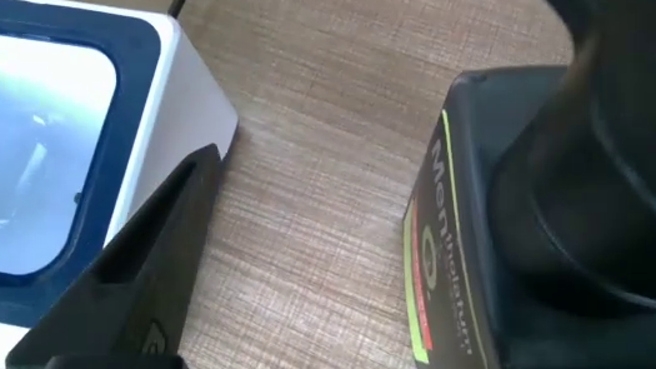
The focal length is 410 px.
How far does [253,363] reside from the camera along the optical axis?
158 mm

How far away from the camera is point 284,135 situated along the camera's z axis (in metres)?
0.189

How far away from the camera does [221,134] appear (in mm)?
169

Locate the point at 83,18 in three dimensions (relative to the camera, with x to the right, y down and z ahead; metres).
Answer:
(-0.079, -0.054, 0.132)

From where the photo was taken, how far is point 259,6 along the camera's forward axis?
8.42 inches

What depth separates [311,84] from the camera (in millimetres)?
199

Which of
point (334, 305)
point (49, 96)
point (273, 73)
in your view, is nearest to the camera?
point (49, 96)

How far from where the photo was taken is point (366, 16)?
0.213 m

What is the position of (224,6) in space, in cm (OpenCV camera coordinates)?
(-5.4, -9.4, 21.3)

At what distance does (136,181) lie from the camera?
0.116 metres

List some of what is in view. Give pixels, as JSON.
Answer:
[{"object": "black block", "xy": [535, 265]}]

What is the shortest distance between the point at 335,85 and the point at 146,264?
0.140 metres

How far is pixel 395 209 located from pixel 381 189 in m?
0.011

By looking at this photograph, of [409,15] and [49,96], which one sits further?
[409,15]

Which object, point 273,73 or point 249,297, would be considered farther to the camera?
point 273,73

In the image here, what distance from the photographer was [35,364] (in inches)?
2.51

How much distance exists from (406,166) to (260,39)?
0.099 metres

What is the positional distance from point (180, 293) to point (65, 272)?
3.9cm
